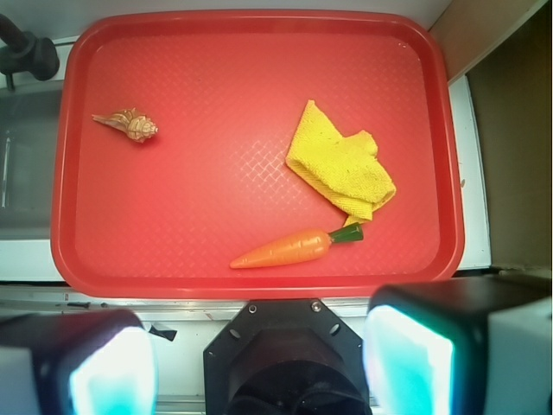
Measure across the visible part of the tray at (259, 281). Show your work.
Real span ≈ 41.2 cm
Opposite edges: (57, 155), (456, 155)
Span in pixels = 456 − 57 = 399 px
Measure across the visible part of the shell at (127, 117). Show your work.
Real span ≈ 2.4 cm
Opposite edges: (121, 130), (132, 109)
Span in pixels = √((132 − 121)² + (130 − 109)²) = 24 px
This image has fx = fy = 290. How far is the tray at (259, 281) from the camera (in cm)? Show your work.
Distance from the camera = focal length × real span / span in pixels = 290 × 41.2 / 399 = 29.9 cm
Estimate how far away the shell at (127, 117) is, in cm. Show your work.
Distance from the camera = focal length × real span / span in pixels = 290 × 2.4 / 24 = 29.0 cm
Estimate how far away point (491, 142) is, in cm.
28.8
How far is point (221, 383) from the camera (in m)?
0.249
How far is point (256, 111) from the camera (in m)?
0.297
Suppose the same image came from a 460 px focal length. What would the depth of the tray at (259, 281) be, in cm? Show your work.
Distance from the camera = focal length × real span / span in pixels = 460 × 41.2 / 399 = 47.5 cm
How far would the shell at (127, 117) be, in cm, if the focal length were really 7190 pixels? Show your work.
Distance from the camera = focal length × real span / span in pixels = 7190 × 2.4 / 24 = 719.0 cm
